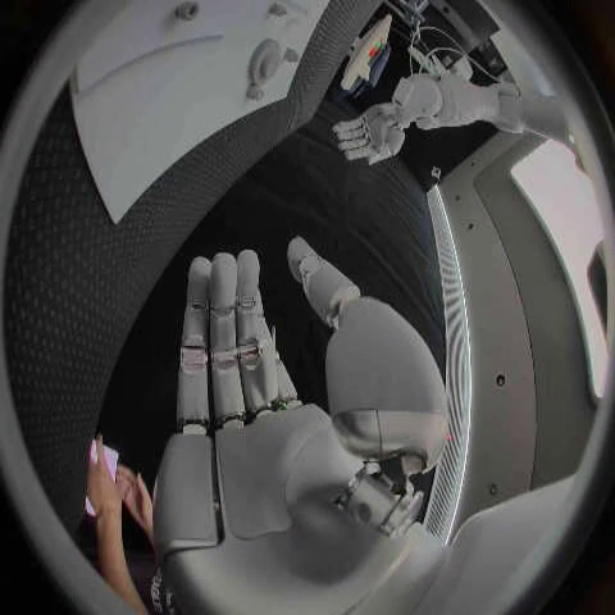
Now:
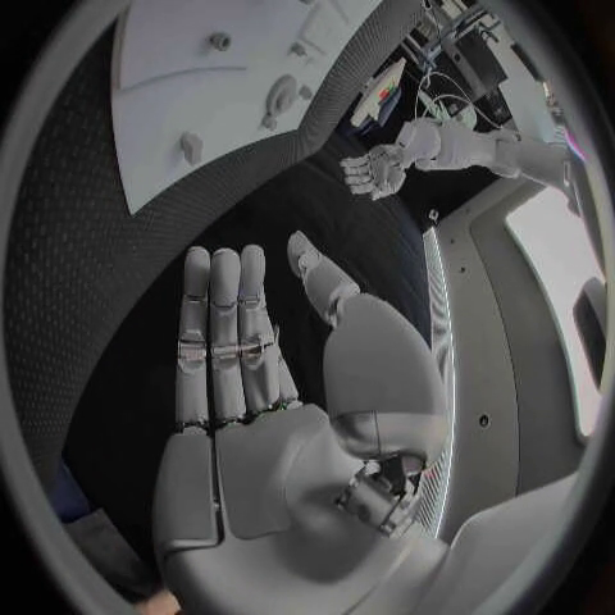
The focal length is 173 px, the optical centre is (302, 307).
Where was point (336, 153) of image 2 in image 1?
[328, 118]
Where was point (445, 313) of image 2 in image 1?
[455, 273]
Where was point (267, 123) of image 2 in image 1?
[252, 95]
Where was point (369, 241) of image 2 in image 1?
[373, 206]
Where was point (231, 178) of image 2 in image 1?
[221, 160]
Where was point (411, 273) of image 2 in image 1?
[418, 234]
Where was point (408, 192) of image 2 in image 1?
[407, 151]
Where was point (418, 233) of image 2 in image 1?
[421, 193]
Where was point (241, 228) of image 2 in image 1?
[239, 212]
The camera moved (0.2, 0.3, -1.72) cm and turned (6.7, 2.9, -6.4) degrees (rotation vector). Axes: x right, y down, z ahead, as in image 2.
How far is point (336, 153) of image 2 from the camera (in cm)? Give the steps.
Same point in image 1: (328, 118)
Lens distortion: too large to triangulate
Estimated depth ≈ 136.7 cm
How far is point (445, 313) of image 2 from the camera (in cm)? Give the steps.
Same point in image 1: (455, 273)
Lens distortion: too large to triangulate
Estimated depth ≈ 146.4 cm
